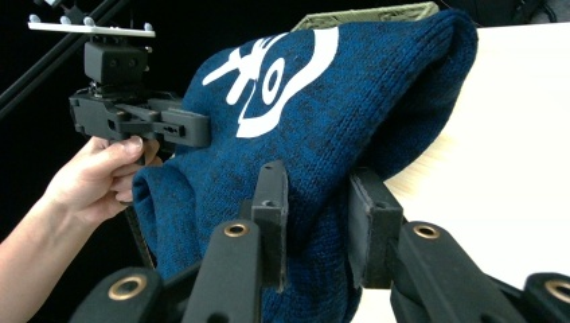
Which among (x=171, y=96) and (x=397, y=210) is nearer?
(x=397, y=210)

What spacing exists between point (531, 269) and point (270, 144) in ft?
0.834

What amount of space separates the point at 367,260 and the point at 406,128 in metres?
0.050

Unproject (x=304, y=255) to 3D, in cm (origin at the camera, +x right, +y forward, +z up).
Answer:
(0.6, 9.0, -2.9)

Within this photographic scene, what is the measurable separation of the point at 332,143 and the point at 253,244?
0.128 ft

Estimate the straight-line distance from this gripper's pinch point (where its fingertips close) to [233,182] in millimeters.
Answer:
35

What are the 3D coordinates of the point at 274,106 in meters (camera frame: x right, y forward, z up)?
(-0.004, 0.132, 0.025)

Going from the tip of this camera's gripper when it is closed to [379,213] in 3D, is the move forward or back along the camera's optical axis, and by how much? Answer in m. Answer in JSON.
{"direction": "back", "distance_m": 0.041}

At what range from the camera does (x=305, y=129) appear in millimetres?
97

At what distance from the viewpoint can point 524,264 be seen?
23.8cm

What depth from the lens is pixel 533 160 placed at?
28.1 cm

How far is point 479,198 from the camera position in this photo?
0.289 metres

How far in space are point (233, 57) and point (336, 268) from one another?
16.8 centimetres

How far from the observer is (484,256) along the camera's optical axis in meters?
0.257

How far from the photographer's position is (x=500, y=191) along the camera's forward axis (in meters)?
0.280

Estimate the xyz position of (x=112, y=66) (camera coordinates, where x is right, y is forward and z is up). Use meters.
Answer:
(-0.149, 0.251, 0.082)

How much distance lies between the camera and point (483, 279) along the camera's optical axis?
0.053 m

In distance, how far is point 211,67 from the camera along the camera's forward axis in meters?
0.229

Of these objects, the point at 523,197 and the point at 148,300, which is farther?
the point at 523,197

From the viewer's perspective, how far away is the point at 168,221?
0.172m

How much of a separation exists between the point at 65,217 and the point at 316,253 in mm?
315

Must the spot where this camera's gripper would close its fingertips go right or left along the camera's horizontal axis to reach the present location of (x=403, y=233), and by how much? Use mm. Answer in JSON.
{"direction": "right", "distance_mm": 19}

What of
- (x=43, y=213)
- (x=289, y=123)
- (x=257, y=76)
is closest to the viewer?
(x=289, y=123)

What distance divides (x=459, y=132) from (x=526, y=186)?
9.6 centimetres

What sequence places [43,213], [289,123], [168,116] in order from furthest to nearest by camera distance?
[43,213] → [168,116] → [289,123]

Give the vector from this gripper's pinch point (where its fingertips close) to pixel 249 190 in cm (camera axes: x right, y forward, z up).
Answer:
(-2.3, 0.8, -0.5)

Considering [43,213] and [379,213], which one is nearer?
[379,213]
